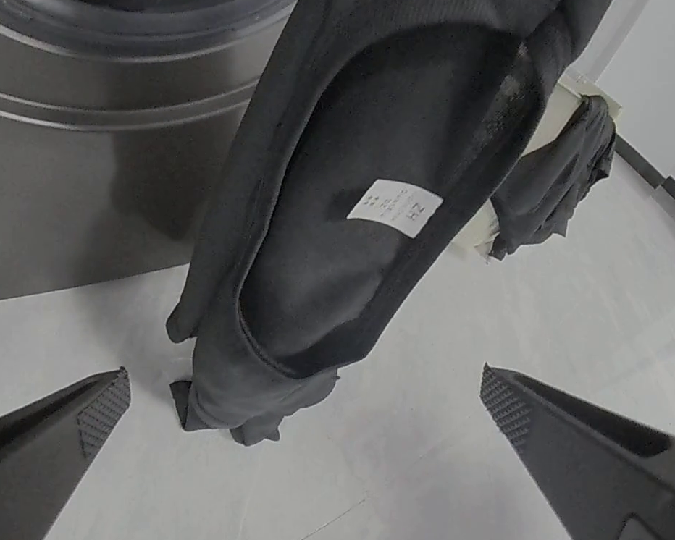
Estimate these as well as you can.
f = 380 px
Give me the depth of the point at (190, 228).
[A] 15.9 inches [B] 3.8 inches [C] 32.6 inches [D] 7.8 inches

[A] 15.9 inches

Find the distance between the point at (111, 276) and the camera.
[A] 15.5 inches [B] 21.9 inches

[A] 15.5 inches

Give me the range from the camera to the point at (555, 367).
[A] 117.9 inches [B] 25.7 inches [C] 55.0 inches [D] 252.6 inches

[B] 25.7 inches

